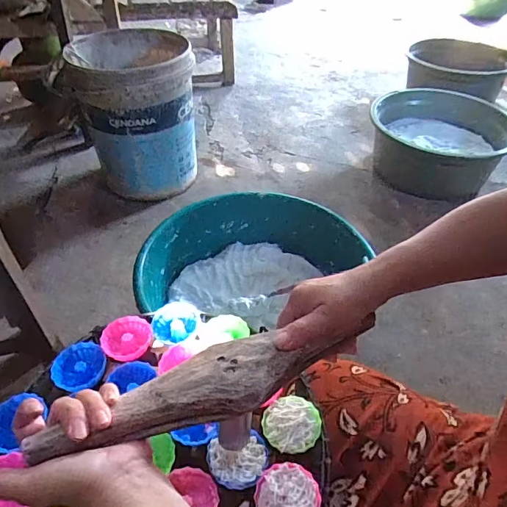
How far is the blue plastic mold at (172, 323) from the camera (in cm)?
56.6
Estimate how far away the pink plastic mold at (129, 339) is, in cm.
54.6
